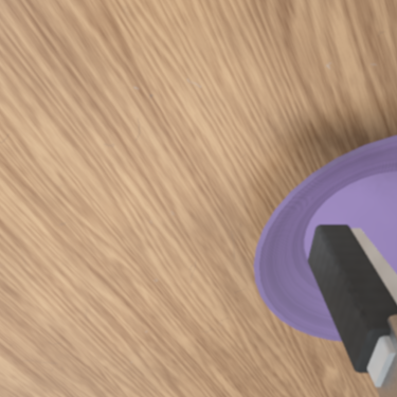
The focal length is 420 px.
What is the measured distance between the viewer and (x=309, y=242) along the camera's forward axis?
26.1 cm

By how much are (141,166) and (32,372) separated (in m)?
0.20

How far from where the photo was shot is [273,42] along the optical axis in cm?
19.4

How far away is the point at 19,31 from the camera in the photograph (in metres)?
0.18

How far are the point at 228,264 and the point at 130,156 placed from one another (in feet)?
0.32

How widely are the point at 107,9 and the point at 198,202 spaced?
0.372 ft

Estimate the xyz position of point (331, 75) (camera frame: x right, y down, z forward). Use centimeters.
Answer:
(6.3, -5.8, 20.5)

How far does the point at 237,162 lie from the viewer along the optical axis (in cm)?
22.9

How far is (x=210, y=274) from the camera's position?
275 mm

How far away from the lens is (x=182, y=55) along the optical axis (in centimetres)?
19.2

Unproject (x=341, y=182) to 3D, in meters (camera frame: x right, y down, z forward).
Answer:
(0.075, -0.009, 0.232)

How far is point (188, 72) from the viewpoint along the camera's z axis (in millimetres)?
197

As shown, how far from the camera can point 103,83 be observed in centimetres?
19.6

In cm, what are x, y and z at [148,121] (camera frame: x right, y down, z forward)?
(-2.5, -3.9, 21.0)

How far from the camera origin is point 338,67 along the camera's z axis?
203 millimetres
